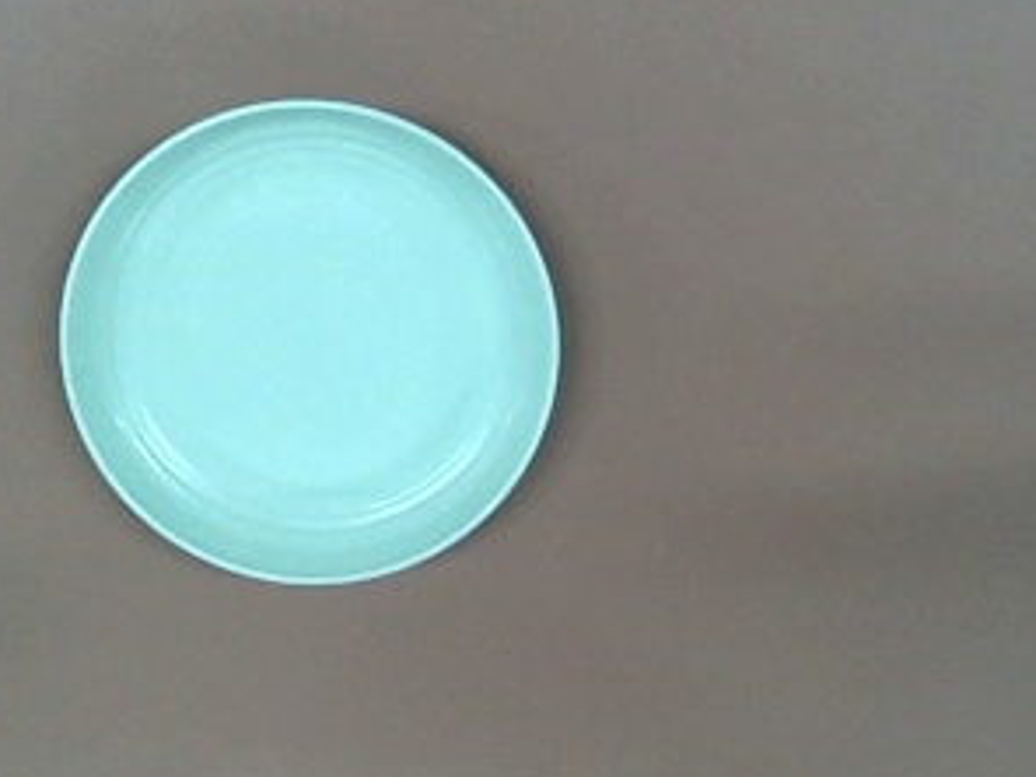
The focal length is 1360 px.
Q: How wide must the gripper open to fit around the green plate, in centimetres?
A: approximately 20 centimeters
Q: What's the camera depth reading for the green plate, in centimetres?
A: approximately 56 centimeters
